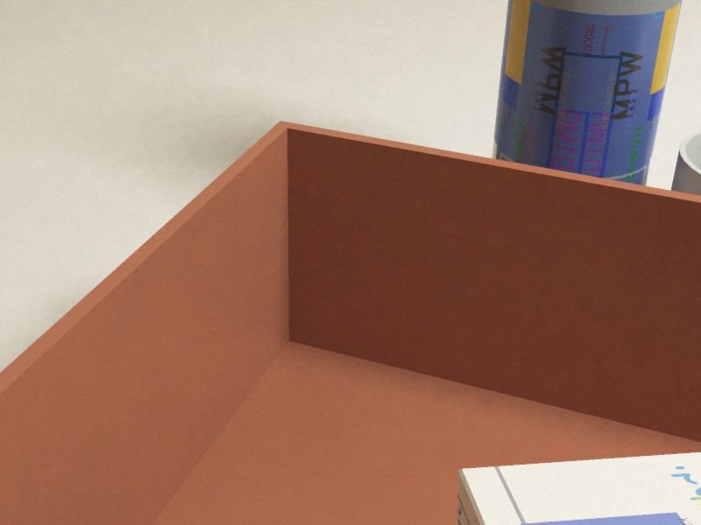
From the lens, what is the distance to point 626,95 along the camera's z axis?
525 millimetres

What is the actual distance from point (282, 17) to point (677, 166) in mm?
519

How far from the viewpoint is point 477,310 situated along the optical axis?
47.4 cm

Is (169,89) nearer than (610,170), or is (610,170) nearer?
(610,170)

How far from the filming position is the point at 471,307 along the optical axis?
1.558ft

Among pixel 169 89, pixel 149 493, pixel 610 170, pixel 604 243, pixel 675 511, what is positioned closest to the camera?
pixel 675 511

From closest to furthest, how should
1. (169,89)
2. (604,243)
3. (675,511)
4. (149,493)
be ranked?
(675,511) < (149,493) < (604,243) < (169,89)

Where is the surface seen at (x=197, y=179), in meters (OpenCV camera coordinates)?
(-0.100, -0.054, 0.682)

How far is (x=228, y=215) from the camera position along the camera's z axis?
423 millimetres

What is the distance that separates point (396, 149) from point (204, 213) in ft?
0.311

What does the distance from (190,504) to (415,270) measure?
14.4 centimetres

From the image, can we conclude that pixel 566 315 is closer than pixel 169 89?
Yes

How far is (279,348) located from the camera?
20.19 inches

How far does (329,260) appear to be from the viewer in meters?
0.491

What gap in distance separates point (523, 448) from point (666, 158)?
342 mm

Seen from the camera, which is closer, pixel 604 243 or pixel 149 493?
pixel 149 493

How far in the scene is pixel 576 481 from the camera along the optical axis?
9.87 inches

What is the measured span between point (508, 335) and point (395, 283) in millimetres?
57

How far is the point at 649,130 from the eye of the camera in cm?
54.8

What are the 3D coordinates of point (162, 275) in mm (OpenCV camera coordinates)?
(-69, 5, 379)

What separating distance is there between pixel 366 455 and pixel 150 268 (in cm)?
14.1

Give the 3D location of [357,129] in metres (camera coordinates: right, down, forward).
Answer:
(0.005, -0.098, 0.758)

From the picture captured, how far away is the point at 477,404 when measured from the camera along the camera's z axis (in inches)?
19.08
